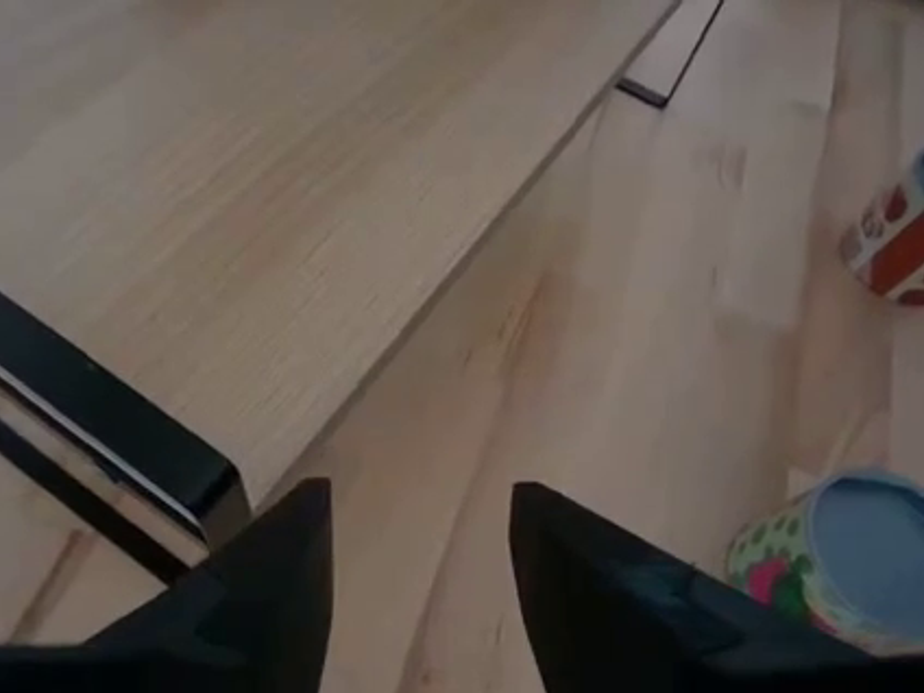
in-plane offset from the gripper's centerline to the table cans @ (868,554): 17.4 centimetres right and 8.7 centimetres down
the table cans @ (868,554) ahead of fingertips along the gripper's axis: 12.9 centimetres
